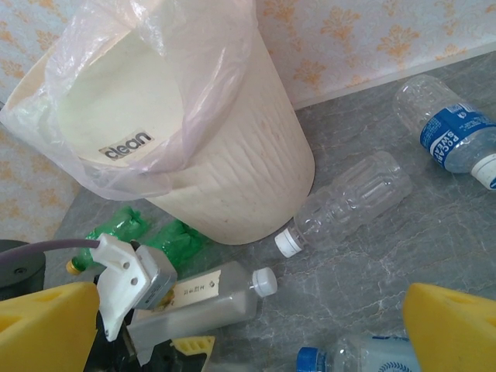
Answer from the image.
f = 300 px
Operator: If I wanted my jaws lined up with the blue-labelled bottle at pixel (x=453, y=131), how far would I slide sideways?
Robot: Right: 21 cm.
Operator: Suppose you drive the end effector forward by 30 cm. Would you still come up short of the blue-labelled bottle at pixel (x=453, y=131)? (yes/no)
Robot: No.
